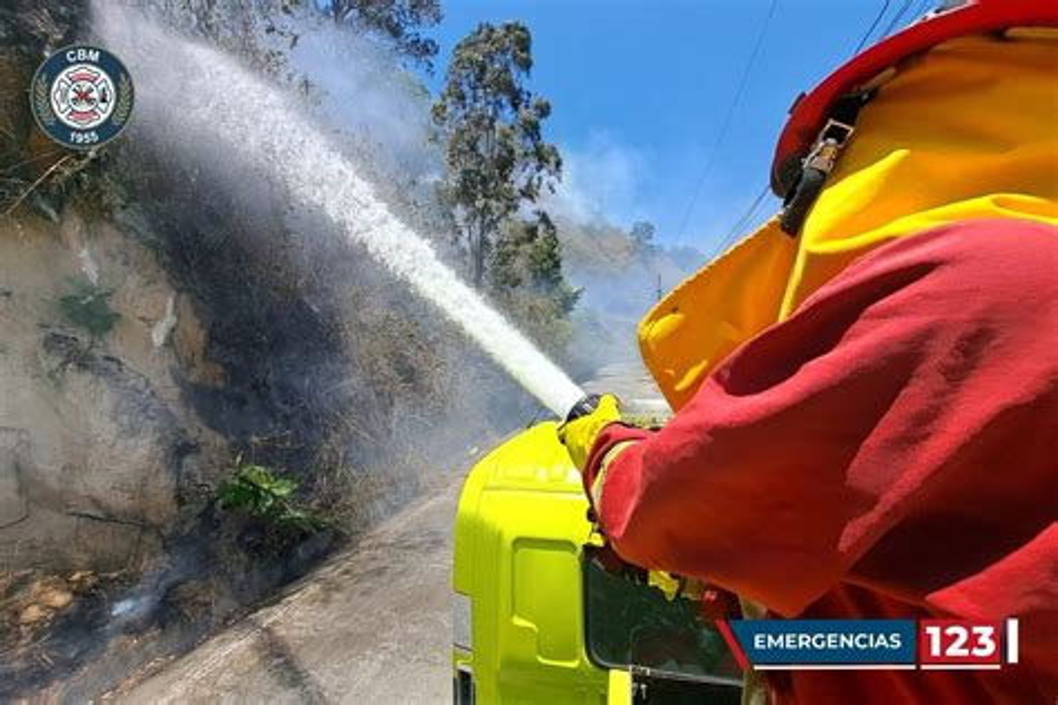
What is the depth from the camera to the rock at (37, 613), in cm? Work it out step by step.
Edge pixels: (19, 622), (51, 609)
True size parallel to the image plane ~ 18.5 cm
Size in pixels = sqrt((51 - 19)**2 + (622 - 609)**2) = 35 px
Focal length ~ 790 px
Depth = focal length * true size / size in pixels = 790 * 18.5 / 35 = 417.6 cm
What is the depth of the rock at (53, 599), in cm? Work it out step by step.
Edge pixels: (39, 595), (71, 603)
True size parallel to the image plane ~ 18.5 cm
Size in pixels = sqrt((71 - 39)**2 + (603 - 595)**2) = 33 px
Depth = focal length * true size / size in pixels = 790 * 18.5 / 33 = 442.9 cm
